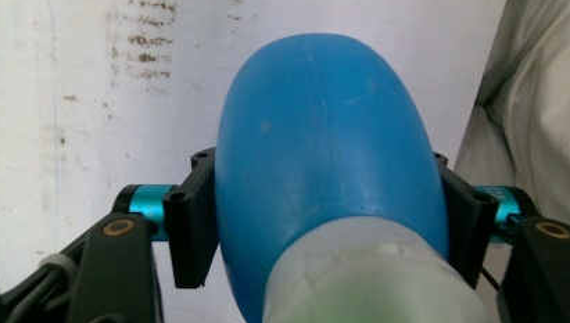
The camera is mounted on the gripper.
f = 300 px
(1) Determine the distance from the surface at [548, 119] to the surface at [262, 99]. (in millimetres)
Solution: 359
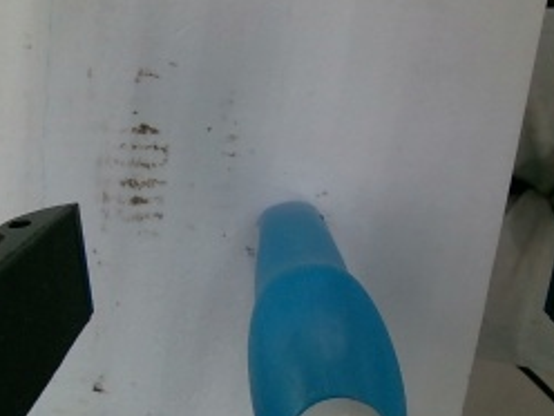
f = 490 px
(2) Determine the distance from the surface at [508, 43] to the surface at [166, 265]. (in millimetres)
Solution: 260
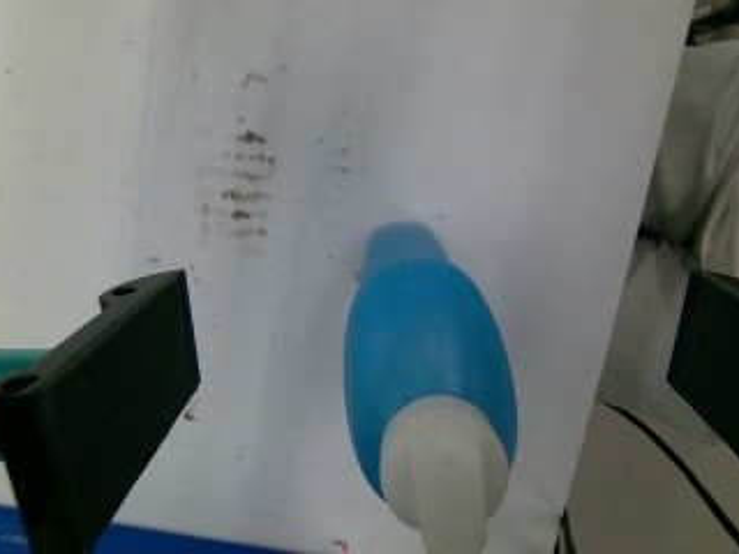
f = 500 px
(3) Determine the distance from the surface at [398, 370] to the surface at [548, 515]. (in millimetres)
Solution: 265
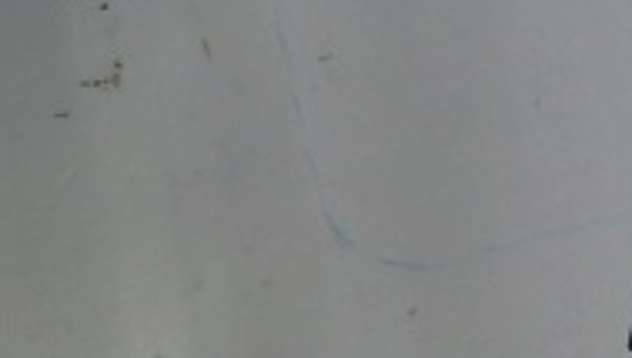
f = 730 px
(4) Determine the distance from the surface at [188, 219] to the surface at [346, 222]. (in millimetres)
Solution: 52
